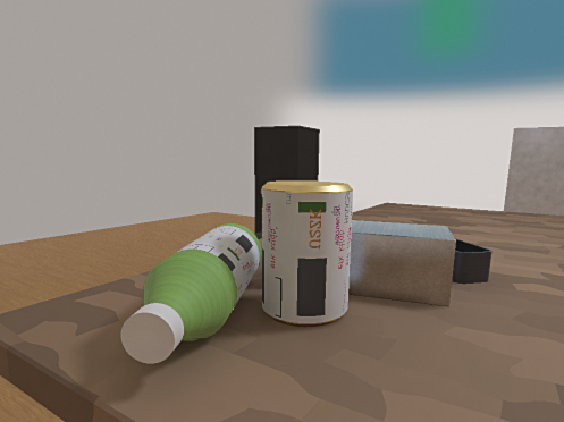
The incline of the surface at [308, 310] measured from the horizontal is 90 degrees.
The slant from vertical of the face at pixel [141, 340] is 0 degrees.
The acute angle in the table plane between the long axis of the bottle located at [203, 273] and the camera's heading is 6 degrees.
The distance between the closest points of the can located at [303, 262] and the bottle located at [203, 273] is 1.2 cm.
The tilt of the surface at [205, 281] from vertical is 38 degrees.
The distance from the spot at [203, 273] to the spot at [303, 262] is 7.3 cm.
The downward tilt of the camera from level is 8 degrees.
